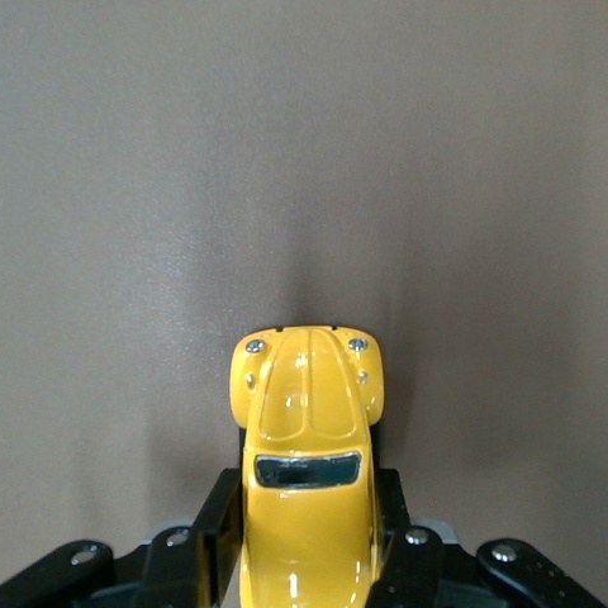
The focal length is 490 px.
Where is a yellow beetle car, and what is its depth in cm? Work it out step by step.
Position in the image: (305, 386)
Endpoints: (242, 466), (373, 466)
Apparent size = 373 − 242 = 131 px
Physical size ≈ 3.7 cm
Depth = focal length × physical size ÷ apparent size = 490 × 3.7 ÷ 131 = 13.8 cm
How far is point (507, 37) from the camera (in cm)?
16.7
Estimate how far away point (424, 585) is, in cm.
9.1
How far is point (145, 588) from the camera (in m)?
0.091
